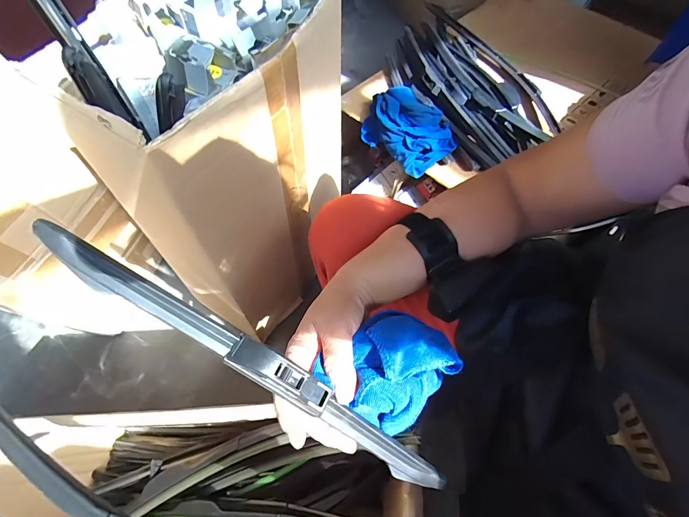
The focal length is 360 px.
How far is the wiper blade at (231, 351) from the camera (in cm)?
24.5
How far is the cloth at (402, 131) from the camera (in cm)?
72.3
